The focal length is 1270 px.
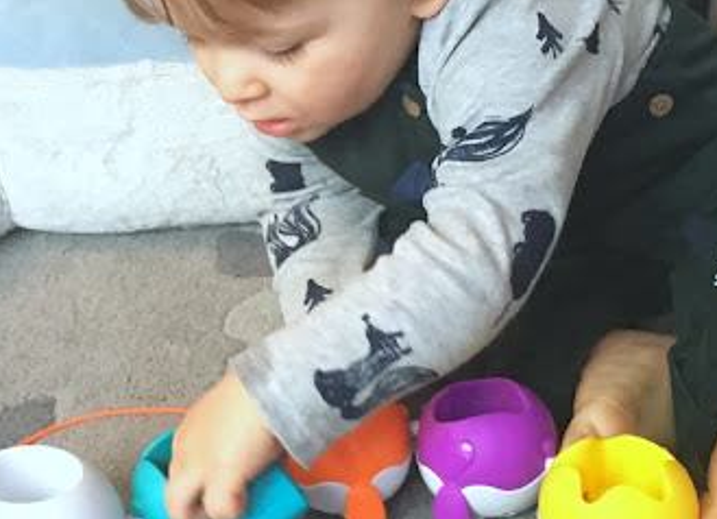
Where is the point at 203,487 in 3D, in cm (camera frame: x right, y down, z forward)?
(-7, 11, 61)

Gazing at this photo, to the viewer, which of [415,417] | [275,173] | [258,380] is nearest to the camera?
[258,380]

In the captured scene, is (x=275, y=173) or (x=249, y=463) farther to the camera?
(x=275, y=173)

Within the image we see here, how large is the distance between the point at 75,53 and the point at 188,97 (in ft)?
0.34

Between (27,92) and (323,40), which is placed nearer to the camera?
(323,40)

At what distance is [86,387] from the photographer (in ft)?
2.71

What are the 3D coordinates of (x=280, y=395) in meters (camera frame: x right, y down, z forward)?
(-0.04, 0.06, 0.59)

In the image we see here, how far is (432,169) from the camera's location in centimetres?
77

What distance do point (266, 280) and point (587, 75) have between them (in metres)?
0.33

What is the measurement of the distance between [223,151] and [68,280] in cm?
16

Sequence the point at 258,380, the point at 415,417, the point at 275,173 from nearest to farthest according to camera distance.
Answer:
the point at 258,380
the point at 415,417
the point at 275,173

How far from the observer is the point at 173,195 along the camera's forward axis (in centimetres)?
101

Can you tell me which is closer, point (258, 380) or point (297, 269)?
point (258, 380)

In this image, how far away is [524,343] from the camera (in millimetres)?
821

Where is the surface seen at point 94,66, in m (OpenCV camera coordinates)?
(-0.21, -0.16, 1.01)

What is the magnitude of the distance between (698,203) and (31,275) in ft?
1.68

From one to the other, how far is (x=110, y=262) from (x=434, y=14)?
415mm

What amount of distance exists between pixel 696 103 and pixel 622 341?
0.15m

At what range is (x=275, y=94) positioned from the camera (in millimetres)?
662

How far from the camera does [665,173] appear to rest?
785 mm

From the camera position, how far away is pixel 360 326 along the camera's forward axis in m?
0.60

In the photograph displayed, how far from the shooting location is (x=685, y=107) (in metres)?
0.77

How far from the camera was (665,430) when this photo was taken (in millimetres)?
726
